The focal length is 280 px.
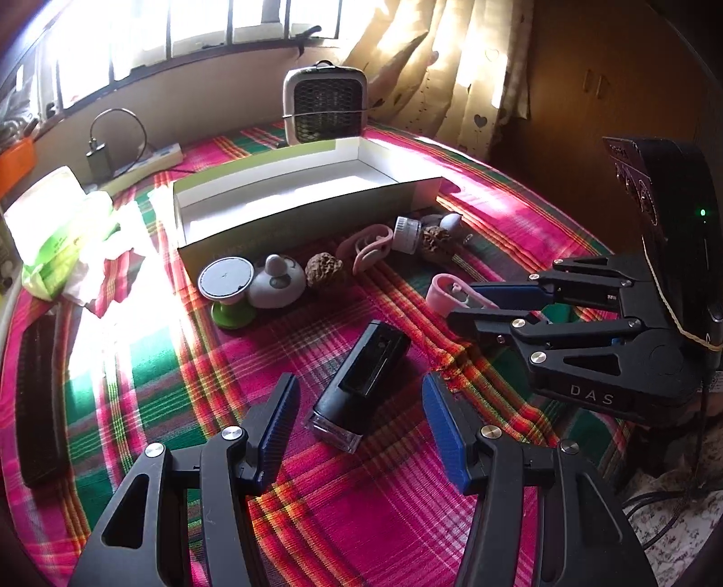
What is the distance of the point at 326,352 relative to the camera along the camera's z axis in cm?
15.3

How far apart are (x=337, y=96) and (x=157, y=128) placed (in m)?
0.43

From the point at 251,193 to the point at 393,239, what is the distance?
0.17 metres

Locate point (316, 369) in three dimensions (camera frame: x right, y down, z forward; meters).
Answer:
(-0.024, 0.033, 0.146)

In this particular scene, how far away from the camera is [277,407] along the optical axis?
9.0 cm

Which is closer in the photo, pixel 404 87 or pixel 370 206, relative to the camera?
pixel 370 206

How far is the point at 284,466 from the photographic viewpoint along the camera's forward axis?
0.364 feet

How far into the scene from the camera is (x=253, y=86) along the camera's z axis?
45.0cm

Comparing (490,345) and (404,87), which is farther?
(404,87)

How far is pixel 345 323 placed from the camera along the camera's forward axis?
0.549ft

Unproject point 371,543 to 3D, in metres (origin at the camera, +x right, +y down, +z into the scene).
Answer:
(0.005, 0.104, 0.089)

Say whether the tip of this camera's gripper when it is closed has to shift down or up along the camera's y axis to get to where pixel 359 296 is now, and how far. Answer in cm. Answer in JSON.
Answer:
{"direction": "up", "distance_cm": 4.2}

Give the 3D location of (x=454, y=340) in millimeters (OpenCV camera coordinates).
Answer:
(58, 20, 164)

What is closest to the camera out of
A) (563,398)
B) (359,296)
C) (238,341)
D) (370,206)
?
(563,398)

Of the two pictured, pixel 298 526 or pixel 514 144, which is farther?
pixel 514 144

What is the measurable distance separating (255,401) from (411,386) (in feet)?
0.27

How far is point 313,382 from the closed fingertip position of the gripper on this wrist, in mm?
27

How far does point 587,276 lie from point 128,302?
319 mm

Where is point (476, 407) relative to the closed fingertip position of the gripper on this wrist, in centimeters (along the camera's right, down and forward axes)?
(6.3, 2.0, 0.5)

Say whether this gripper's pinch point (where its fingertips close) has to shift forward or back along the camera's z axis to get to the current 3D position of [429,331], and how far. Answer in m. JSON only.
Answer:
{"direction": "forward", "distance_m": 0.037}

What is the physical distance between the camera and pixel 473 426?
7.8 centimetres

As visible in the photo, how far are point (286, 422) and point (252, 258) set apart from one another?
132 mm

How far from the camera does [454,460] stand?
0.07 m

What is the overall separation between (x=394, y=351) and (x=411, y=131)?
81.7 cm

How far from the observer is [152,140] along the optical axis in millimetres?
393

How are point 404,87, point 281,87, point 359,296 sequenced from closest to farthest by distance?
point 359,296, point 281,87, point 404,87

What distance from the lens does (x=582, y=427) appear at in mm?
125
